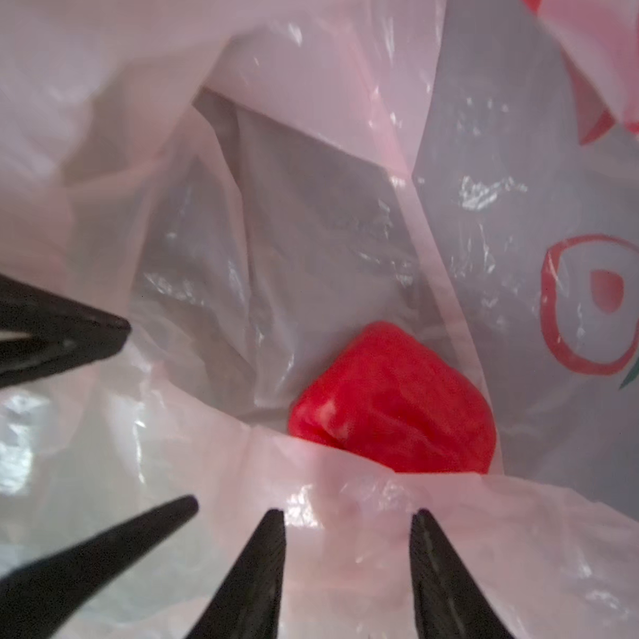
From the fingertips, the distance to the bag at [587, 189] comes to 16.8 centimeters.
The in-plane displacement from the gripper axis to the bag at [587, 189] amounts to 10.5 centimeters right and 6.4 centimeters up.
